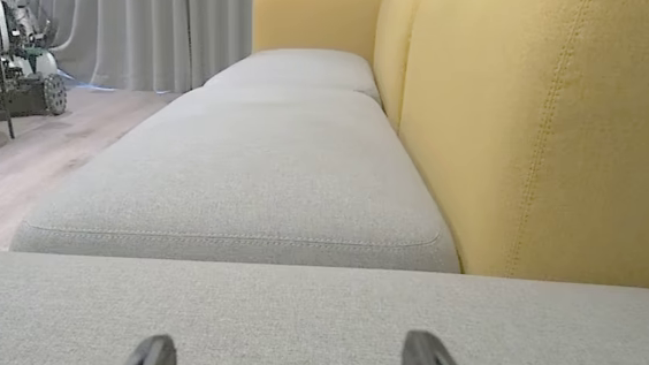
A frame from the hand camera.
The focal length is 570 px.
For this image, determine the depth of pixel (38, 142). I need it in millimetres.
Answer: 2469 millimetres
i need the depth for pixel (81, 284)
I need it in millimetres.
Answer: 428 millimetres
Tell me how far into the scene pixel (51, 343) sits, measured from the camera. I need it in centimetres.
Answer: 33.4 centimetres
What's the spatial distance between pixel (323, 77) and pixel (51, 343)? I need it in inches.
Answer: 63.1 inches
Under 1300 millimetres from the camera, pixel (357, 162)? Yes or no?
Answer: Yes
